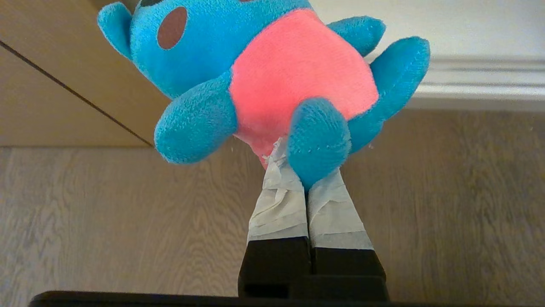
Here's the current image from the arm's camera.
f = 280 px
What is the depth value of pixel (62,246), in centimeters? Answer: ~66.3 cm
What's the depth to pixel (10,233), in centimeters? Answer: ~68.2 cm
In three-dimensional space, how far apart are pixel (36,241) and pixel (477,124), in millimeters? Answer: ~1133 mm
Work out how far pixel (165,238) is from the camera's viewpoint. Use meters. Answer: ~0.647 m
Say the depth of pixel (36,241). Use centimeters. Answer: ~67.2 cm
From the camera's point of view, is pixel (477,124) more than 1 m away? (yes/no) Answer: No
